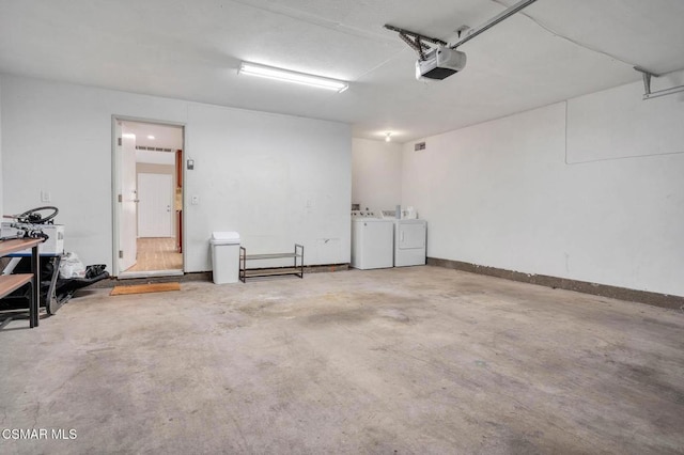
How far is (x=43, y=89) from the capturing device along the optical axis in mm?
4148

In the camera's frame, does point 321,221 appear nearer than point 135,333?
No

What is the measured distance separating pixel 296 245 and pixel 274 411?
394 cm

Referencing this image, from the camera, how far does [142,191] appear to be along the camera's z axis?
34.5 feet

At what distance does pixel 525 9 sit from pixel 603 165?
2.70m

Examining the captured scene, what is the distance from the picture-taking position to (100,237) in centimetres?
443

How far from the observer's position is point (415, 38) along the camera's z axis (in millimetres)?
3039

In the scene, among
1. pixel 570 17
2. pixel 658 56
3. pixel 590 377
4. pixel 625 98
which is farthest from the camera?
pixel 625 98

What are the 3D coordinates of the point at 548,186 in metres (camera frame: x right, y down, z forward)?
(2.97, -0.59, 4.88)

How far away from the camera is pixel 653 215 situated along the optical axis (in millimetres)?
3867

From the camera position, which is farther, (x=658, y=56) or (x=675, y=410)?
(x=658, y=56)

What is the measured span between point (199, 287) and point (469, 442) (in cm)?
393

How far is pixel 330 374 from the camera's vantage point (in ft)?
7.03

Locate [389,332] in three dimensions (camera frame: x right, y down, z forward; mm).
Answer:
(406, 899, 2900)

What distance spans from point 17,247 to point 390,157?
20.9 feet

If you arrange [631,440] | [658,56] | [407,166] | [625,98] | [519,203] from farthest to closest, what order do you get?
[407,166]
[519,203]
[625,98]
[658,56]
[631,440]

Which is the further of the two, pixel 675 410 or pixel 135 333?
pixel 135 333

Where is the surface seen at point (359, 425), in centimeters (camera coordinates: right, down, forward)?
(8, 95, 162)

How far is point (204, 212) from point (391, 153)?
14.0 feet

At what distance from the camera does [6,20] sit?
2.82 meters

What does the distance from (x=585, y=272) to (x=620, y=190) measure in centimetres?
111

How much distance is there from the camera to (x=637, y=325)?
3.17 meters

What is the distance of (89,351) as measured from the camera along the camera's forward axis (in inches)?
95.2
